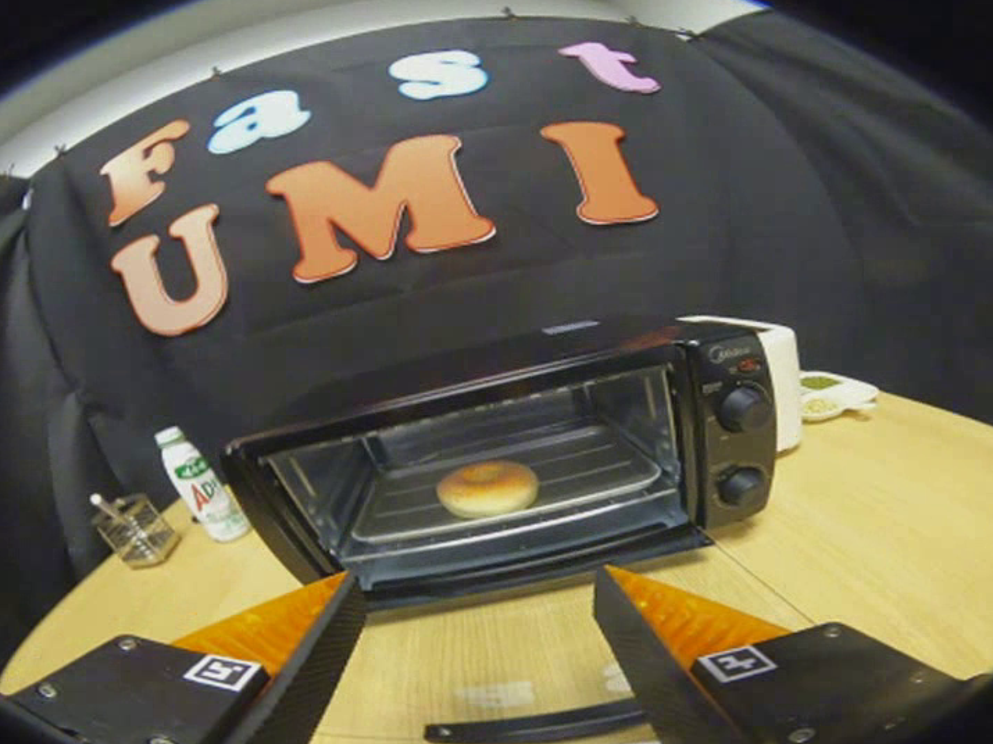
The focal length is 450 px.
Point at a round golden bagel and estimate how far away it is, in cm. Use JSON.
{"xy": [488, 487], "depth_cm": 32.3}
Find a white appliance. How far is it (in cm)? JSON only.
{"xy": [785, 375], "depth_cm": 37.1}
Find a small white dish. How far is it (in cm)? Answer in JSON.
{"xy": [836, 394], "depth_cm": 45.5}
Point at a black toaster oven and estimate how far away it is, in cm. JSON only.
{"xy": [535, 454], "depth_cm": 41.4}
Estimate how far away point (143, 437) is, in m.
0.876
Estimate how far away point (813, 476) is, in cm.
34.7
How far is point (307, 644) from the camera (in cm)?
9.4
